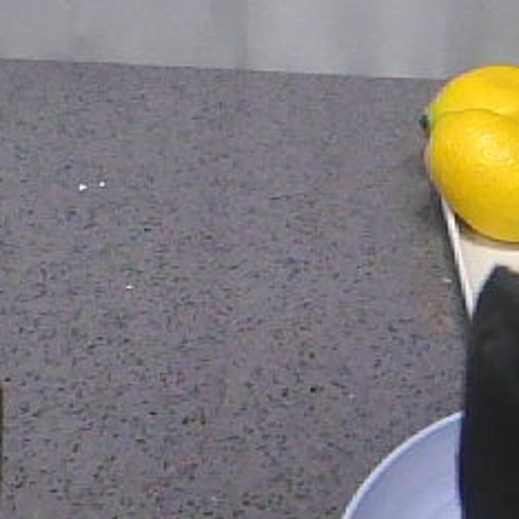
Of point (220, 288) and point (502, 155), point (502, 155) is higher.
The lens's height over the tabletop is 29.6 cm.
